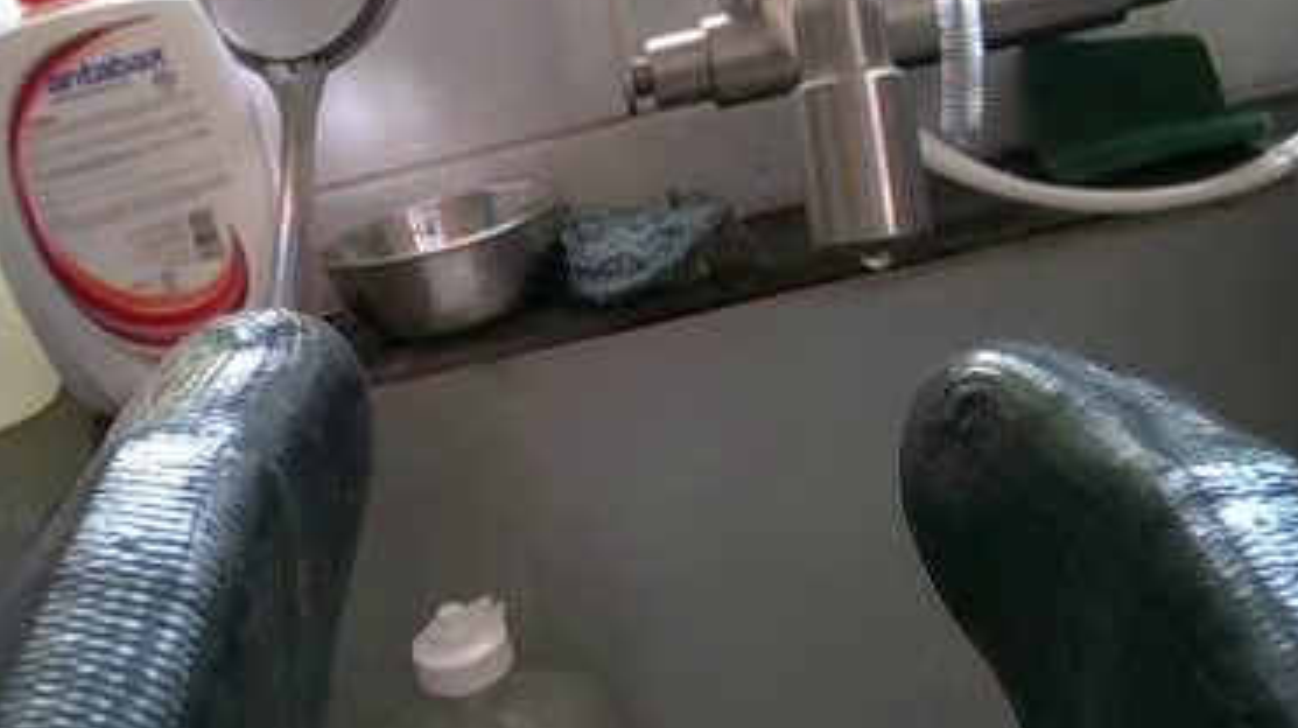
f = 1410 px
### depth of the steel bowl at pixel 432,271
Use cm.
~45.9 cm.

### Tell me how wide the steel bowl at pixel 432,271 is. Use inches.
~2.9 in.

